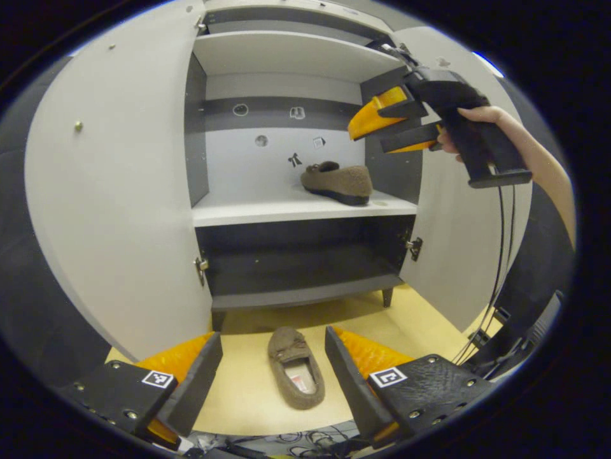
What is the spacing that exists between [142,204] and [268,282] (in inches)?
12.94

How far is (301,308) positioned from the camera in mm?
471

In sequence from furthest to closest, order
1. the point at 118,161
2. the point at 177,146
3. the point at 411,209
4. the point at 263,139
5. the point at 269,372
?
the point at 263,139 > the point at 411,209 > the point at 269,372 > the point at 177,146 > the point at 118,161

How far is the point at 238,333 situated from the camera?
0.371m

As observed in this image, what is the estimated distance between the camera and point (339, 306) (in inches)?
18.88

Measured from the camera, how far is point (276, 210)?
0.339 metres

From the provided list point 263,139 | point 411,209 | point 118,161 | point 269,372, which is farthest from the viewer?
point 263,139

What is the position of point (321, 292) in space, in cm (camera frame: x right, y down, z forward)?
(3.6, 14.2, 39.3)

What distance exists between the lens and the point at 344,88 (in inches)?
19.04

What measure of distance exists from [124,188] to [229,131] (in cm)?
43.9

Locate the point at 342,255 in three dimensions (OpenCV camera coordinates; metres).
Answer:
(0.100, 0.079, 0.538)

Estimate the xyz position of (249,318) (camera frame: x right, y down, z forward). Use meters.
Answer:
(-0.122, 0.238, 0.422)

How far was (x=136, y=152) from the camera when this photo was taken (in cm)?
12.3

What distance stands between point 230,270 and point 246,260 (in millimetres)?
59

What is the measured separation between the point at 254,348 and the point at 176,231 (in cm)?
30.3

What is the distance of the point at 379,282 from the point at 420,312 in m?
0.191

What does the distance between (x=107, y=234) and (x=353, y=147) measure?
62.2cm

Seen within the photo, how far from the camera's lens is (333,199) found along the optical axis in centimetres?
40.9

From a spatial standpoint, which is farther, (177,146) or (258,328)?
(258,328)

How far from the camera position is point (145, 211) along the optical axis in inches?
5.82

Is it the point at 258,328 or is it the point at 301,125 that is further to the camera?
the point at 301,125

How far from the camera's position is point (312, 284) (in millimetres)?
417

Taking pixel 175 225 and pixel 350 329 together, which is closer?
pixel 175 225
